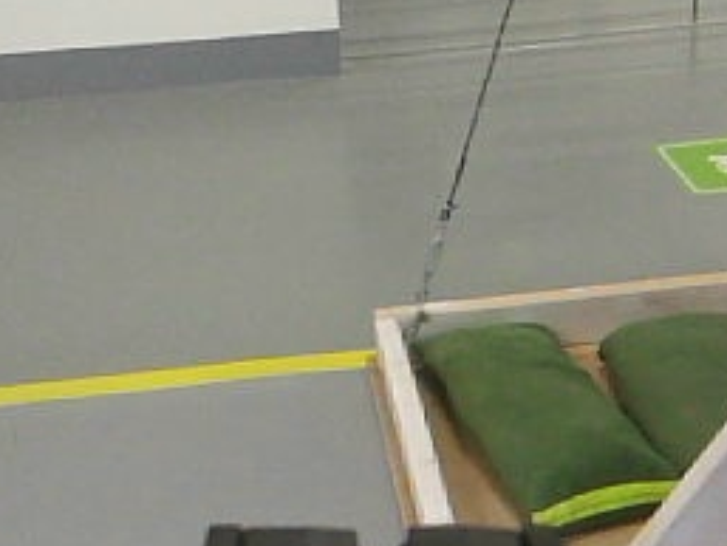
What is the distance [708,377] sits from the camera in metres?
1.766

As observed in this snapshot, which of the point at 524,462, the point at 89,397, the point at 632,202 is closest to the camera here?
the point at 524,462

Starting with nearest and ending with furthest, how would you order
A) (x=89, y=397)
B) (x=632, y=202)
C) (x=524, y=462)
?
(x=524, y=462) → (x=89, y=397) → (x=632, y=202)

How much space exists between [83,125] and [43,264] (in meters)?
0.739

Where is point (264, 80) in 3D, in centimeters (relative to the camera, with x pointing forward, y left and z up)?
(334.4, 23.2, 45.7)

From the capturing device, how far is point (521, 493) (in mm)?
1615

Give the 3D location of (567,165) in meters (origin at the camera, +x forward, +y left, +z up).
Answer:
(2.756, -0.401, 0.211)

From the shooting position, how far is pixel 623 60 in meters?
3.316

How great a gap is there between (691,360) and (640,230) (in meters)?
0.689

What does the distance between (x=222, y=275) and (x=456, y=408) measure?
27.15 inches

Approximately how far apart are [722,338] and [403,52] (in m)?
1.746

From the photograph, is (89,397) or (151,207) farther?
(151,207)

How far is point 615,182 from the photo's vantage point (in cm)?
266.7

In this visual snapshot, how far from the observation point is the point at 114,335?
2196 mm

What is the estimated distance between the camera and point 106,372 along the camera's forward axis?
209.2 centimetres

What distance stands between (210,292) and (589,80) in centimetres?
126.7

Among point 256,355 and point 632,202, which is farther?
point 632,202

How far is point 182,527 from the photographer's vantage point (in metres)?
1.716

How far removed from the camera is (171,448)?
1880mm

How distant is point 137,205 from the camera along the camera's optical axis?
2692mm

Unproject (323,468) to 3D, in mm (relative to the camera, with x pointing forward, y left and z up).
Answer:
(1814, 49, -251)

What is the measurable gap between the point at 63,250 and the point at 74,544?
0.914m
